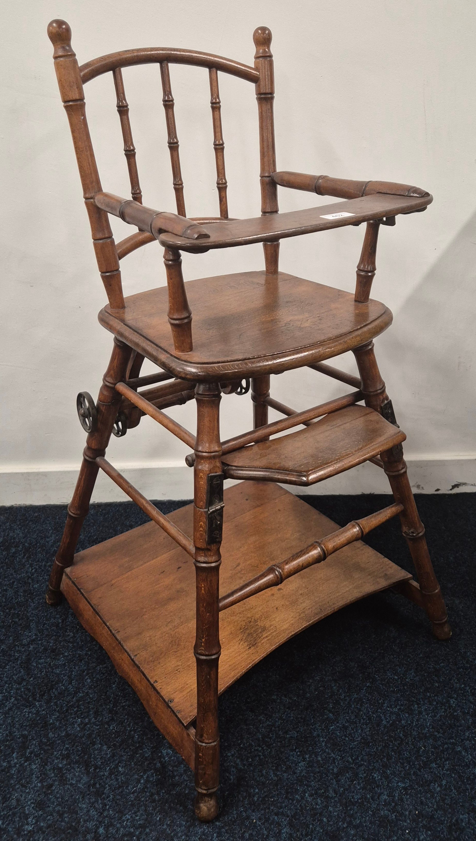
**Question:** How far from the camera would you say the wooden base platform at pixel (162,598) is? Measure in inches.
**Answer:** 46.6 in

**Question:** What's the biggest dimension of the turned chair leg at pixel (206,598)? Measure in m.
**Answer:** 0.463 m

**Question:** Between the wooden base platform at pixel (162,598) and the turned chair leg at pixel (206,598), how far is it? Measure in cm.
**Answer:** 26.0 cm

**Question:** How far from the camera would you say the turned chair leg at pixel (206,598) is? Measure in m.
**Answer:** 0.939 m

